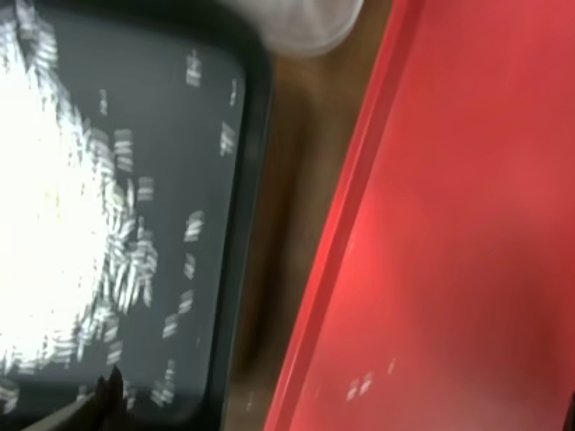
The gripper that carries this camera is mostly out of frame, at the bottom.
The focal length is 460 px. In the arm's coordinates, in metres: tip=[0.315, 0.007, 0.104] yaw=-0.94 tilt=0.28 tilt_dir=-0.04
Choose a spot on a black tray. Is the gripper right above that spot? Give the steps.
Black tray: at (128, 39)
Spot straight below the gripper: (300, 267)
Gap right in the image: about -0.064 m
Gap up in the image: about 0.092 m
Image right, in the arm's axes = (cos(yaw), sin(yaw)) = (cos(-0.94), sin(-0.94)) = (0.590, -0.808)
Image up, in the arm's axes = (-sin(yaw), cos(yaw)) = (0.808, 0.590)
Move = gap right * image right + gap up * image up = -0.064 * (0.590, -0.808) + 0.092 * (0.808, 0.590) = (0.037, 0.106) m
New position = tip + move = (0.315, 0.007) + (0.037, 0.106) = (0.352, 0.113) m
Length of the move = sqrt(0.037^2 + 0.106^2) = 0.112 m
Lined up (within 0.02 m)? 0.112 >= 0.02, so no
